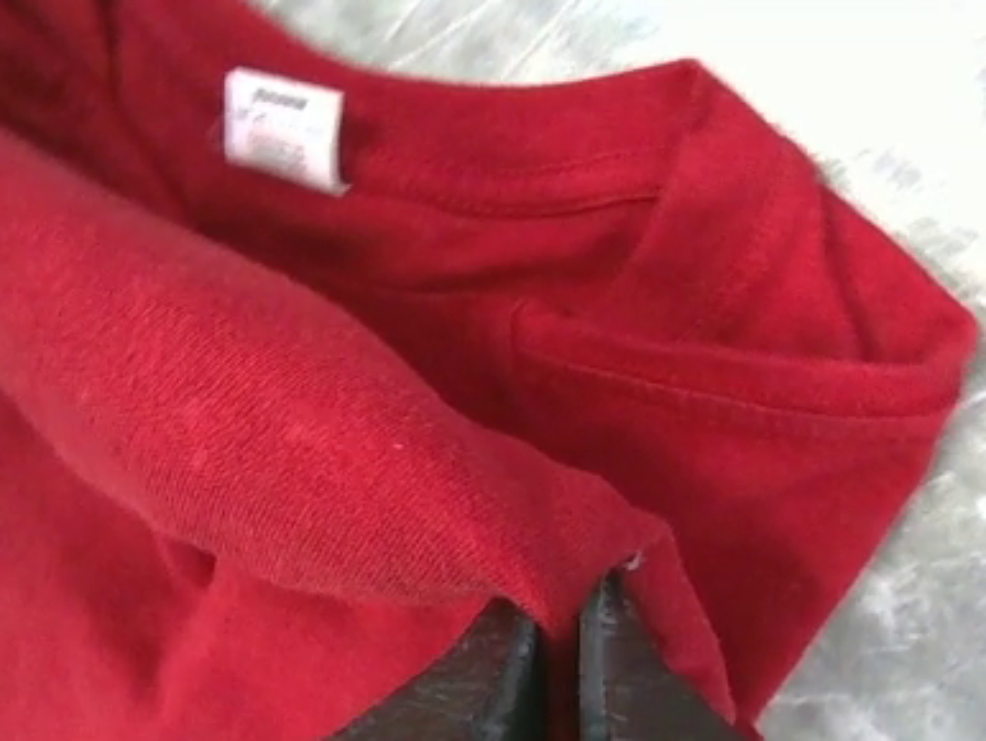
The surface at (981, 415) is 0 in above the table.
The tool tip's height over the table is 3 in.
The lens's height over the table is 8 in.
